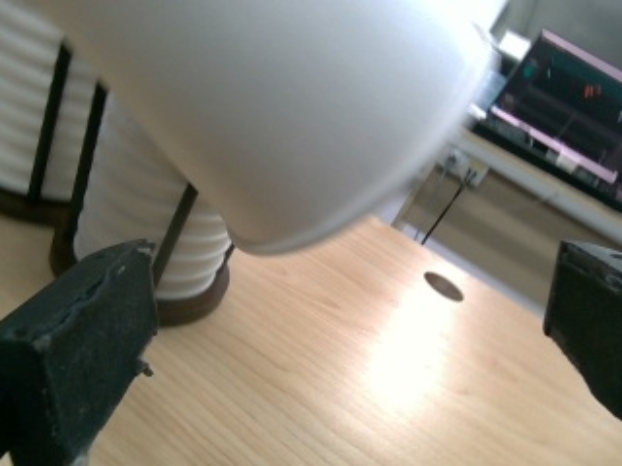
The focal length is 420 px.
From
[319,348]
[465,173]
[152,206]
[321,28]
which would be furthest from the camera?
[465,173]

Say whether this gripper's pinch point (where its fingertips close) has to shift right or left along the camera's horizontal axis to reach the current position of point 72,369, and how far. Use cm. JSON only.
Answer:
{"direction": "left", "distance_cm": 4.4}

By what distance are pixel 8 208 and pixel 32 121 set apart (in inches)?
2.21

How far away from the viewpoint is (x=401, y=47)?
0.084m

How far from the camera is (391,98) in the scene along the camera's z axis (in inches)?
3.30

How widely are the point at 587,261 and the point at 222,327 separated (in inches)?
8.61

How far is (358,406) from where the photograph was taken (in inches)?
10.08

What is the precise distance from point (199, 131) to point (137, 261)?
30 millimetres

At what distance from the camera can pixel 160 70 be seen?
85mm

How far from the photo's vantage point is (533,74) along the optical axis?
5.534ft

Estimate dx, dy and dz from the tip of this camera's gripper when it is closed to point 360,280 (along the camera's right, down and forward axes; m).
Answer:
(0.036, 0.036, 0.284)

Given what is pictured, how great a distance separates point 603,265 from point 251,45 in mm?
77

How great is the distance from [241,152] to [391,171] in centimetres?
3.2

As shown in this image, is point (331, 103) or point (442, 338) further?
point (442, 338)

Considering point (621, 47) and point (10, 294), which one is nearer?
point (10, 294)

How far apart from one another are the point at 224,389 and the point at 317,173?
173 mm

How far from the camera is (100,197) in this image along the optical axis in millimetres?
218

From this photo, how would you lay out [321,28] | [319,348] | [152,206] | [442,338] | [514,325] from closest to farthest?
[321,28] → [152,206] → [319,348] → [442,338] → [514,325]

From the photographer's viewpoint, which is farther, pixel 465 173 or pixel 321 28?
pixel 465 173

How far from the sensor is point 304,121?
0.273ft

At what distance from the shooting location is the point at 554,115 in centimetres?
171.0

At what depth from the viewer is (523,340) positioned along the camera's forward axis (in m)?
0.448

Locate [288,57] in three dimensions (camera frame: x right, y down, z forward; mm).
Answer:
(-4, -33, 79)

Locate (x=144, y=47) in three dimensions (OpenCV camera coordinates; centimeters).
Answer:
(-3.3, -3.7, 8.3)

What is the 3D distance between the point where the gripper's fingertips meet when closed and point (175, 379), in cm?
14.6

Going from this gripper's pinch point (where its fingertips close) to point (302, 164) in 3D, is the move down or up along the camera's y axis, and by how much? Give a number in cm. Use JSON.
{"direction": "up", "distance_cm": 2.3}

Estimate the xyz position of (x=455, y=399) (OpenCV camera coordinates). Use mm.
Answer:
(106, 122, 308)
